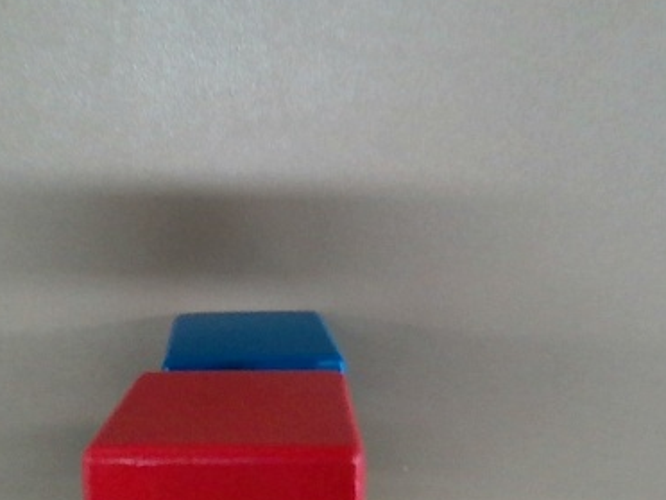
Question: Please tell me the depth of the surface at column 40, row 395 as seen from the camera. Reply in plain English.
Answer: Along the camera's viewing axis, the surface at column 40, row 395 is 220 mm out.

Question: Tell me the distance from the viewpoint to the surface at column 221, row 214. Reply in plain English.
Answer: Looking through the camera, the surface at column 221, row 214 is about 220 mm away.

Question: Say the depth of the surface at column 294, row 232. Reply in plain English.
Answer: The depth of the surface at column 294, row 232 is 225 mm.

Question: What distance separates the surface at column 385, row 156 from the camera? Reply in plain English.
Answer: Seen from the camera, the surface at column 385, row 156 lies at a depth of 226 mm.

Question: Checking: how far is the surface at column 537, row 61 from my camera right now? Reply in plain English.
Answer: From the viewpoint of this photo, the surface at column 537, row 61 is 228 mm away.

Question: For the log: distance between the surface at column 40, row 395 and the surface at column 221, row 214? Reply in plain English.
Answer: The distance from the surface at column 40, row 395 to the surface at column 221, row 214 is 85 mm.

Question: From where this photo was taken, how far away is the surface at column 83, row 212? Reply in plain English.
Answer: The camera sees the surface at column 83, row 212 at a depth of 213 mm.

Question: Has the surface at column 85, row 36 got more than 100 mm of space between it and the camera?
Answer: yes

